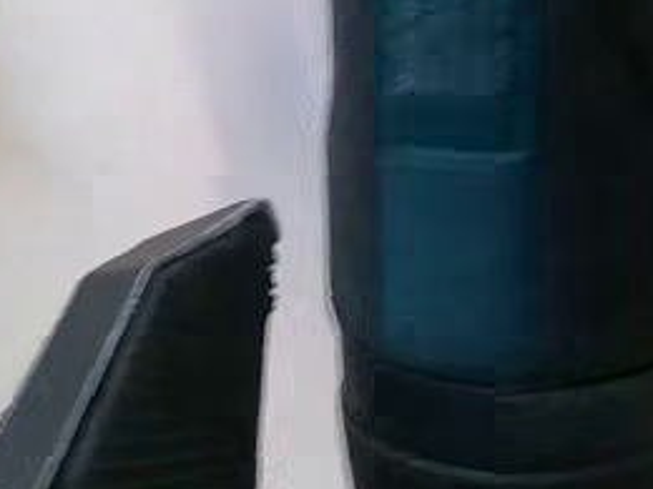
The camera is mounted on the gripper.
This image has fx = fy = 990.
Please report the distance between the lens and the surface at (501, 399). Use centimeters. Approx. 8.9 centimeters
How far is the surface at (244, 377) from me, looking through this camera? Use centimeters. Approx. 10.1 centimeters
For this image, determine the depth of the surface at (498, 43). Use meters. Approx. 0.079 meters
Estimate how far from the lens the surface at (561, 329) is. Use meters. Approx. 0.087 meters
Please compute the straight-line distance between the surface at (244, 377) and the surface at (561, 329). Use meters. Approx. 0.032 meters
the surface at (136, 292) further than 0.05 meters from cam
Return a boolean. True
